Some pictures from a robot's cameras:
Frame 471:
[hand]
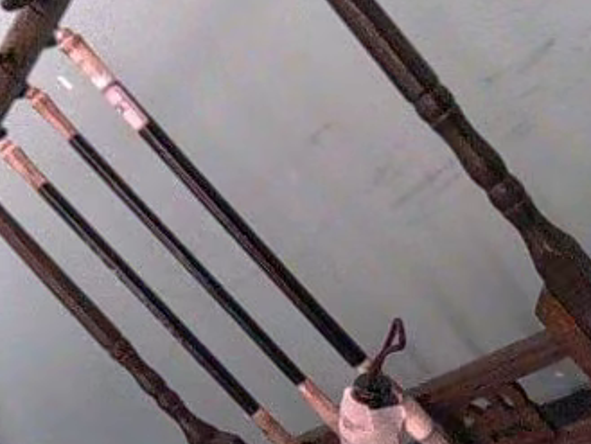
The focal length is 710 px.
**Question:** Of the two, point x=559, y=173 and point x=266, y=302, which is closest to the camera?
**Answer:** Point x=559, y=173

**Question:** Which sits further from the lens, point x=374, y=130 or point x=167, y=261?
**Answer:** Point x=167, y=261

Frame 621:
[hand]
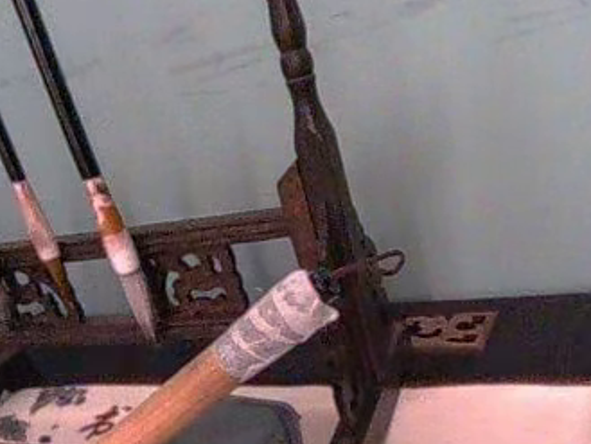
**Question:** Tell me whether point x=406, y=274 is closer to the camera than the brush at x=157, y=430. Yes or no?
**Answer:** No

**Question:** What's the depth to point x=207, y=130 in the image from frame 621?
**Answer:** 428 mm

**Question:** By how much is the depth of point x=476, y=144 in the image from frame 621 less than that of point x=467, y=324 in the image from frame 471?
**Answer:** 66 mm

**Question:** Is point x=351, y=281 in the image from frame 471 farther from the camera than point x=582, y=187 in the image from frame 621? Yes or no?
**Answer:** Yes

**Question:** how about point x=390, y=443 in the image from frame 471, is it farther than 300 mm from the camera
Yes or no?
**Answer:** No

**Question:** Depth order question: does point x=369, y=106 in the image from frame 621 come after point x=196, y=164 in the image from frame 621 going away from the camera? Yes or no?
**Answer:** No

